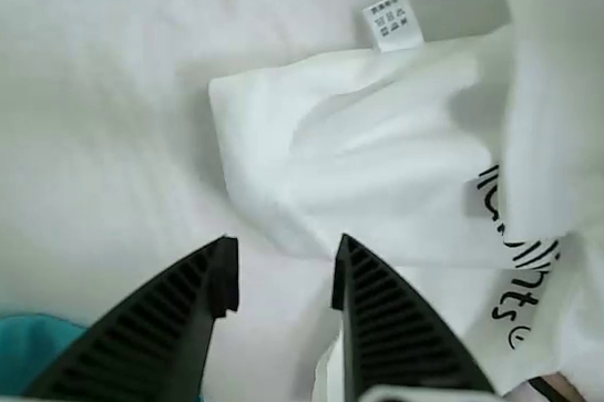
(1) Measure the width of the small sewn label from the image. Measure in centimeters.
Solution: 1.4 centimetres
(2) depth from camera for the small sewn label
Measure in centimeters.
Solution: 15.6 centimetres
